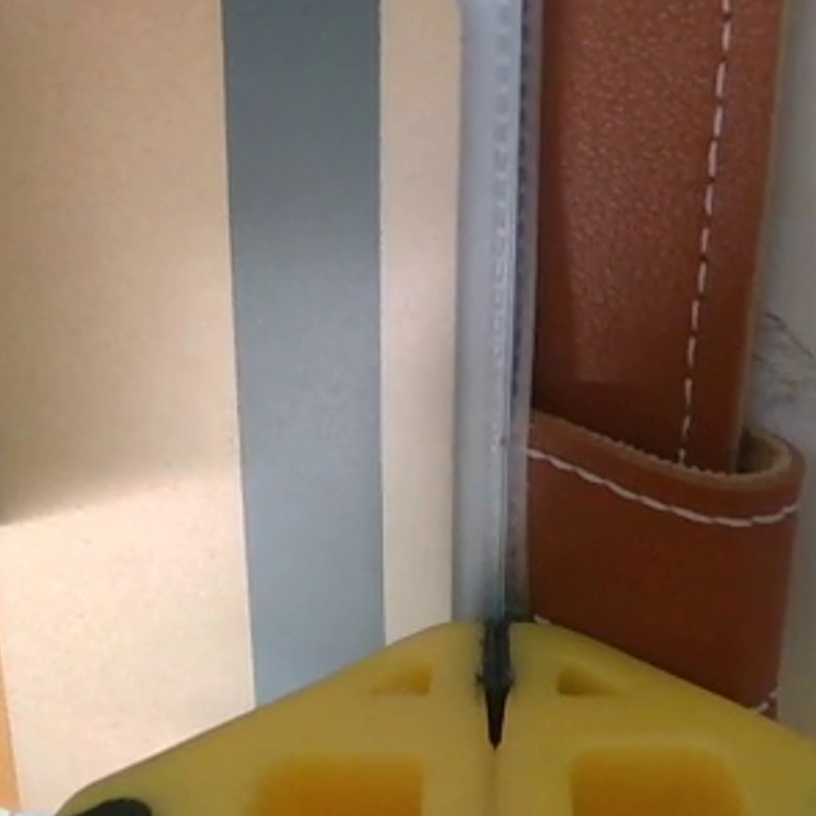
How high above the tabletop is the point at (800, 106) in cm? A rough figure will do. Its height is 0 centimetres.
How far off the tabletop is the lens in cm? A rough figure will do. The camera is at 8 centimetres.
